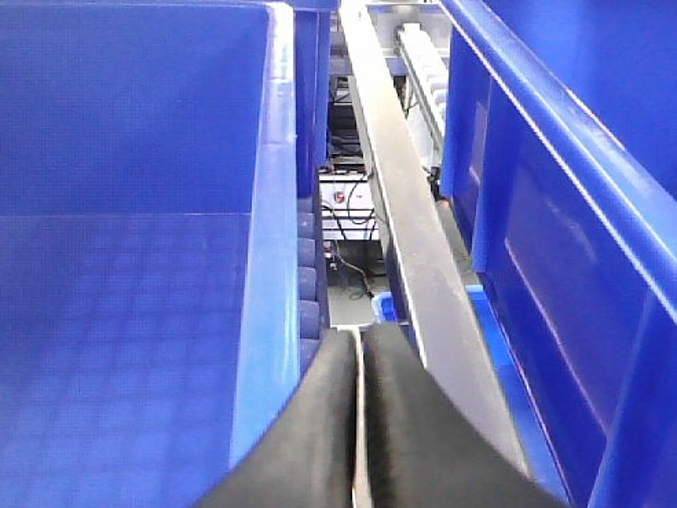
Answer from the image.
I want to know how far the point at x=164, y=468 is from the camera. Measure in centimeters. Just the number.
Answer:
32.4
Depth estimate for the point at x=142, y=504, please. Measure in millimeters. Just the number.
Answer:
309
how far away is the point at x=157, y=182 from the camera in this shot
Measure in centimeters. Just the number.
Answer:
48.1
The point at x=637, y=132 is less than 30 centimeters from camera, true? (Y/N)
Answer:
N
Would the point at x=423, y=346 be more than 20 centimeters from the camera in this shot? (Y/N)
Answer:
Y
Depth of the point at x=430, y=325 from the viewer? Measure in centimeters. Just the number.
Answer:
37.8
